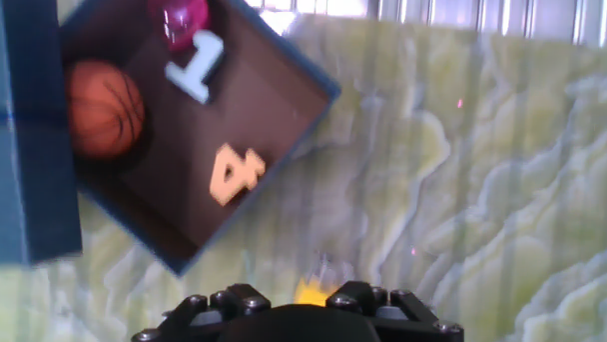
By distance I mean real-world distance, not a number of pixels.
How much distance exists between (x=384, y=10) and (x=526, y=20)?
107mm

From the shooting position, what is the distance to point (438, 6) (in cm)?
33.3

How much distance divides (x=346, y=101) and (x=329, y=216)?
86 millimetres

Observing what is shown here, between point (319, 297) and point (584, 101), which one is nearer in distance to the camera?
point (319, 297)

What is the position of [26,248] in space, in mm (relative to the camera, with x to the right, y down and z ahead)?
(-140, 39, 230)

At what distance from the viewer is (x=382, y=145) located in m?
0.334

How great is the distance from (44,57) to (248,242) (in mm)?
174

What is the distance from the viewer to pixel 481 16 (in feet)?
1.097

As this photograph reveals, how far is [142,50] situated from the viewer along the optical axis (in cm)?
32.0

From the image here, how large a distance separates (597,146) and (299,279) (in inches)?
9.75

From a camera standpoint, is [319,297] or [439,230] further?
[439,230]

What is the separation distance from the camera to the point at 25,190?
0.756 feet

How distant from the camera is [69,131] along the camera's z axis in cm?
25.8

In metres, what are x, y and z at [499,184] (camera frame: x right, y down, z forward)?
(0.148, 0.010, 0.340)

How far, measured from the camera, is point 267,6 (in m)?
0.327

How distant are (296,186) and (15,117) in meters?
0.178

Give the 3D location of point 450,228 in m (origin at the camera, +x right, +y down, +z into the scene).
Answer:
(0.110, 0.043, 0.339)

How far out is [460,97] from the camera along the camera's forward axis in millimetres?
335

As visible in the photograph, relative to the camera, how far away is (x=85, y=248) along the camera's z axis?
32.6cm

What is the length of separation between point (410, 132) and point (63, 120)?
22.8cm
